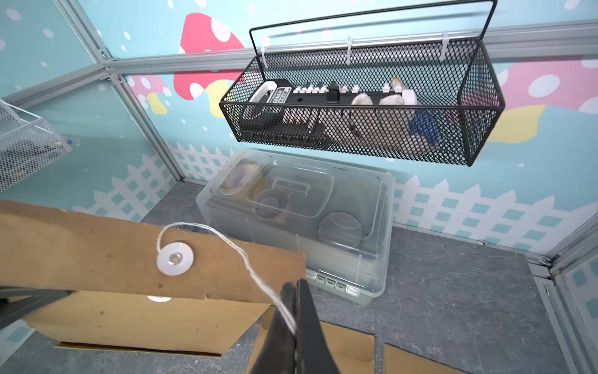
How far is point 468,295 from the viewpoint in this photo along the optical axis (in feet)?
1.500

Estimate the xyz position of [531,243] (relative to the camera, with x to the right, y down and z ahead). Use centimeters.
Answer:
(57.3, 14.2, 50.4)

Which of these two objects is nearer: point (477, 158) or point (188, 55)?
point (477, 158)

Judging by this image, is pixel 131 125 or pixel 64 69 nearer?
pixel 64 69

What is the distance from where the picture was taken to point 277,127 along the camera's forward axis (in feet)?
1.169

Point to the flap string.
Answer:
(226,240)

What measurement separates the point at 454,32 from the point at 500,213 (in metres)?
0.408

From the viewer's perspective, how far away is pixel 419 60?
335 mm

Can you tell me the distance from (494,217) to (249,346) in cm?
62.5

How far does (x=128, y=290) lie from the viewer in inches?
5.38

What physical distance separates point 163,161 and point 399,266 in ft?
2.917

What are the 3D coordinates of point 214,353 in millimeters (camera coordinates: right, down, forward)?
(-131, 264, 343)

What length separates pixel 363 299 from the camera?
16.74 inches

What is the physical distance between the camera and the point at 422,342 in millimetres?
413

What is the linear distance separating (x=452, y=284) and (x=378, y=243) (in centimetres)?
29.0

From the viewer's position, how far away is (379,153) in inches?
12.20

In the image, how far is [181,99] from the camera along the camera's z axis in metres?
0.628

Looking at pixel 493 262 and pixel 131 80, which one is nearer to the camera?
pixel 493 262
